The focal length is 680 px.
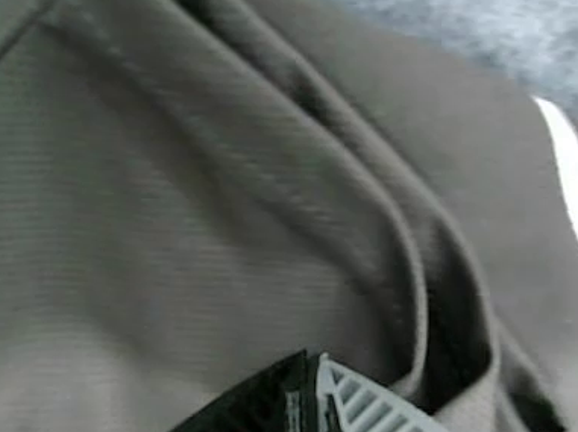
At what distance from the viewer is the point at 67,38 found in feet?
0.436

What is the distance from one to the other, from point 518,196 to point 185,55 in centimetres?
6.9

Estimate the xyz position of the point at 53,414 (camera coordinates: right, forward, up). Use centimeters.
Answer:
(-4.8, 14.2, -4.1)

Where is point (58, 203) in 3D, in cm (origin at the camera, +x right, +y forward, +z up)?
(-4.4, 13.8, 0.2)

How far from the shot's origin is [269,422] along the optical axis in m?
0.109

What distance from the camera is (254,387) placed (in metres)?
0.116

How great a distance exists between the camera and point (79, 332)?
0.459ft

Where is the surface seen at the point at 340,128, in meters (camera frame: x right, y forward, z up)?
(0.010, 0.130, 0.016)

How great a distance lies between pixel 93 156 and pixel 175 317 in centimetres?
3.5

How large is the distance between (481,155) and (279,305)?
5.0 cm

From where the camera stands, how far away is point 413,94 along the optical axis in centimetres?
13.2

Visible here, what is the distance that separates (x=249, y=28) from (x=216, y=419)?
6.8 centimetres

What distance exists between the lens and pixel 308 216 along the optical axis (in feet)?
0.443

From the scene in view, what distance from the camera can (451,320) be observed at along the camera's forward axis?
139mm

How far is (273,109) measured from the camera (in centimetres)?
12.8

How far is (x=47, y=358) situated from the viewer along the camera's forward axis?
0.140m
